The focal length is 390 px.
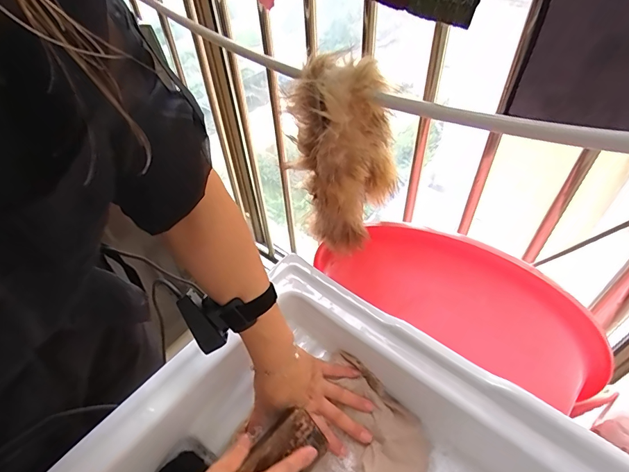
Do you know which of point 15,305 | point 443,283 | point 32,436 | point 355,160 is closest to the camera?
point 15,305

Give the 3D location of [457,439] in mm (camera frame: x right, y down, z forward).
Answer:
(169, 240, 462)

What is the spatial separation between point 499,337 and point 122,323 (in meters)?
0.521

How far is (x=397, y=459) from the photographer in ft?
1.489

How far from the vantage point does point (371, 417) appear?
48.7cm

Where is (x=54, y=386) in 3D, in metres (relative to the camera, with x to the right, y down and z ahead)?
(-0.260, 0.151, 0.392)

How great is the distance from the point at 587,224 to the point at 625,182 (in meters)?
0.129

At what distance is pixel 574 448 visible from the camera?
386 millimetres

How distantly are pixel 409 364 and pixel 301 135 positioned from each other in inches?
13.79

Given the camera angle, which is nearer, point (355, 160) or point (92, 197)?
point (92, 197)

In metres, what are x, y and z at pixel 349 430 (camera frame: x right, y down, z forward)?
(0.042, 0.235, 0.474)

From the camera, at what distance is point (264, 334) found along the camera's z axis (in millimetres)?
412

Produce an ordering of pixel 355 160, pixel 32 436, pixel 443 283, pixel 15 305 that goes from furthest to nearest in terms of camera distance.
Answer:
pixel 443 283, pixel 355 160, pixel 32 436, pixel 15 305

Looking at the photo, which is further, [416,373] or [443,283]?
[443,283]

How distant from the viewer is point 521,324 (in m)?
0.562

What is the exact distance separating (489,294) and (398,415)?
0.718 ft

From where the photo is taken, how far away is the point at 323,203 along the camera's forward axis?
58.5 centimetres

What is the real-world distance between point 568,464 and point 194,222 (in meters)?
0.428

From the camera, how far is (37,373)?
1.175ft

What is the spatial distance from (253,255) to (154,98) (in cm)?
17.2

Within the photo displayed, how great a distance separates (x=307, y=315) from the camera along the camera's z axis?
1.773 ft

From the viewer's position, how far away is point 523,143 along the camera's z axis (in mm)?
677
